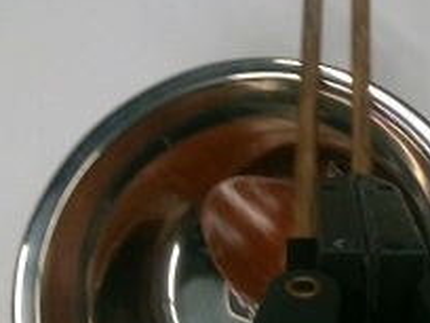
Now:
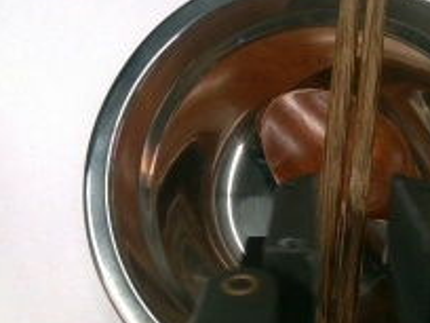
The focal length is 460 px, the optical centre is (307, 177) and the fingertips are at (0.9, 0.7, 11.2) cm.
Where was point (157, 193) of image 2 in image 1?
[94, 301]
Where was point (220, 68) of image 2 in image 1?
[158, 163]
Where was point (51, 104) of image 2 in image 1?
out of view
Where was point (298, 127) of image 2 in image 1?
[238, 214]
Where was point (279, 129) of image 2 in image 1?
[219, 217]
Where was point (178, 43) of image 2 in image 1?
[114, 143]
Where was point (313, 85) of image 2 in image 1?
[251, 172]
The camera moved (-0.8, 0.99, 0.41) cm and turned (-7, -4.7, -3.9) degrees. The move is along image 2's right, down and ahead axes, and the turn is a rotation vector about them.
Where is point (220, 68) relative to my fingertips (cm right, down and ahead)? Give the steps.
Same point in image 1: (158, 163)
Lens distortion: small
Without the rotation = (158, 163) rotated by (7, 4.7, 3.9) degrees = (200, 98)
Parallax in y = 98 - 68 = 30 px
Pixels from centre = 98 - 177 = -79 px
Depth = (focal length * move down - pixels from centre * move ahead) / parallax = (460 * 0.99 - (-79) * 0.41) / 30 = (455.4 - (-32.39)) / 30 = 487.79 / 30 = 16.3 cm
Right of the camera = (x - centre x) * depth / focal length = (220 - 307) * 16.3 / 460 = -3.1 cm
Down from the camera = (y - centre y) * depth / focal length = (68 - 177) * 16.3 / 460 = -3.9 cm
Offset = (right, down, depth) - fingertips = (-3.1, -3.9, 16.3) - (0.9, 0.7, 11.2) = (-4.0, -4.6, 5.1) cm
Would the fingertips close on that exact spot? no
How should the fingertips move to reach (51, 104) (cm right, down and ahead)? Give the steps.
Same point in image 1: out of view, so can't triangulate
Depth by eye: about 19.6 cm
Right of the camera = (x - centre x) * depth / focal length = (51 - 307) * 19.6 / 460 = -10.9 cm
Down from the camera = (y - centre y) * depth / focal length = (104 - 177) * 19.6 / 460 = -3.1 cm
Offset = (right, down, depth) - fingertips = (-10.9, -3.1, 19.6) - (0.9, 0.7, 11.2) = (-11.8, -3.8, 8.4) cm
Would the fingertips close on that exact spot? no
